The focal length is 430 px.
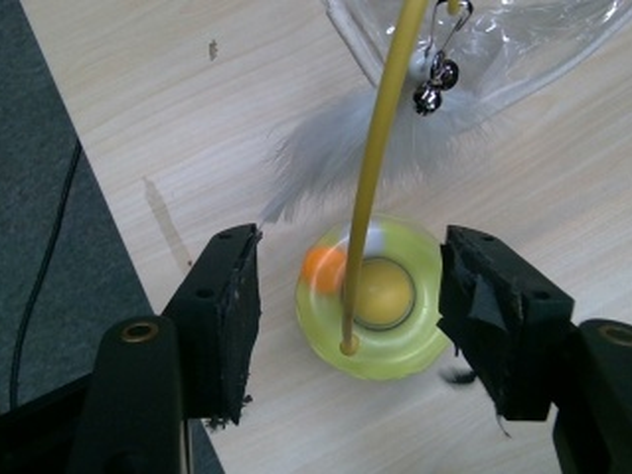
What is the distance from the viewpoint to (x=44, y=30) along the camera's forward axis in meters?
0.308

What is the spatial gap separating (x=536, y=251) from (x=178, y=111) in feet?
0.839

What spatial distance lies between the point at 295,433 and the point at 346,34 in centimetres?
22.3

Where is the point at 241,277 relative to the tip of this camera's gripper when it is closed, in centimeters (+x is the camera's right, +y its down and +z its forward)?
(-2.5, 0.2, -2.6)

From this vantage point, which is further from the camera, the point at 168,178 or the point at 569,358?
the point at 168,178

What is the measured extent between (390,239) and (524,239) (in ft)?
0.353

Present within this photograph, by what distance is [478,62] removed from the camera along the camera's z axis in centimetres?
28.9

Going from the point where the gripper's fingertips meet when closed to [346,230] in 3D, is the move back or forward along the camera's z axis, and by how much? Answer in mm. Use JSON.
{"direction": "forward", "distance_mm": 117}

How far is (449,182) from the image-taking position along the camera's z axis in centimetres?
28.2

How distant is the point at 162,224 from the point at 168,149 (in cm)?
5.2

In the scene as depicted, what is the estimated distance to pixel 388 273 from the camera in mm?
215

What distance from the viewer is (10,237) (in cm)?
93.2

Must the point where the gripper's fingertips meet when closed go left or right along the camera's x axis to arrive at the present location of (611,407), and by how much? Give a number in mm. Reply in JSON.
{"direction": "right", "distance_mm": 30}

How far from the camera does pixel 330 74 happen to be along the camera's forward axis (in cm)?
29.5

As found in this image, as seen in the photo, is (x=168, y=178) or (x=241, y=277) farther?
(x=168, y=178)

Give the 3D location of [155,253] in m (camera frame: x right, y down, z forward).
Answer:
(-0.107, 0.011, 0.281)

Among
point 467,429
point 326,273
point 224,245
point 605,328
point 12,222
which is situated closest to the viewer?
point 605,328

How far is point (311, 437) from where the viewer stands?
0.858 feet

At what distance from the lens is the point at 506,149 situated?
28.4cm

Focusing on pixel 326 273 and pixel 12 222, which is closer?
pixel 326 273

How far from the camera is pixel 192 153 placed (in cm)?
29.1

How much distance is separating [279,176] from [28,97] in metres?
0.991

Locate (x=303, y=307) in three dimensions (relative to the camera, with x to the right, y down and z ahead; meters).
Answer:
(-0.007, 0.036, 0.223)

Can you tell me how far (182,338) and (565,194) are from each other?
0.915ft

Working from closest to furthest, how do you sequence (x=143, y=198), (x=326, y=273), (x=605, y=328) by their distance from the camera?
1. (x=605, y=328)
2. (x=326, y=273)
3. (x=143, y=198)

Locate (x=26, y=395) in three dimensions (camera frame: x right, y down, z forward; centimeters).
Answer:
(-60.7, 33.4, 88.4)

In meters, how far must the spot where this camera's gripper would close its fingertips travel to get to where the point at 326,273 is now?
0.112
